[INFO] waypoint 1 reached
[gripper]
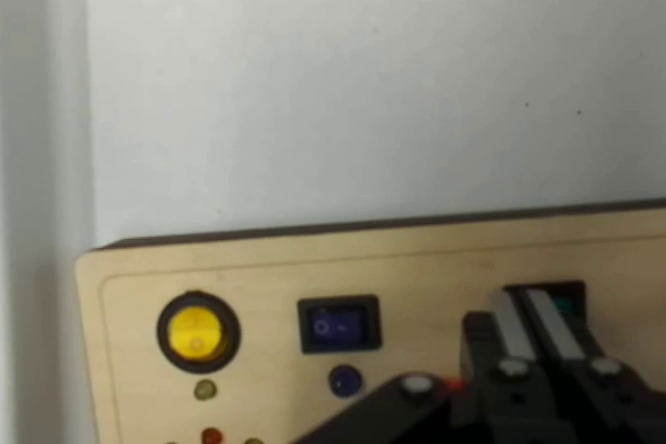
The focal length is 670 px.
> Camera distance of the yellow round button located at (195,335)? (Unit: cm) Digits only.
17.6
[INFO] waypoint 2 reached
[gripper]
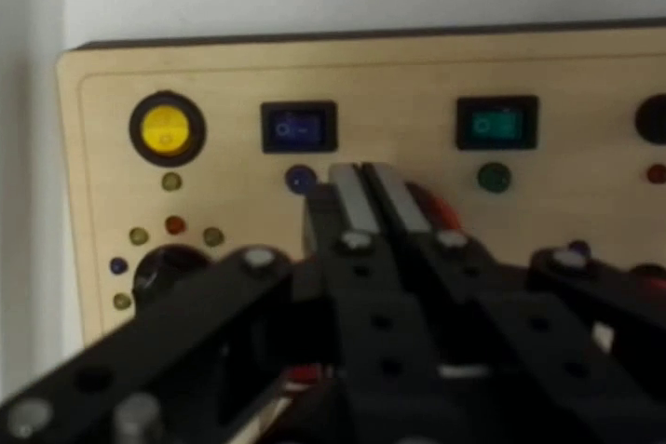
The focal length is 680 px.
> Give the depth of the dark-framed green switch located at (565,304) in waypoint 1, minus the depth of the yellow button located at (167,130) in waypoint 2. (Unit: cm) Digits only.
-2.6
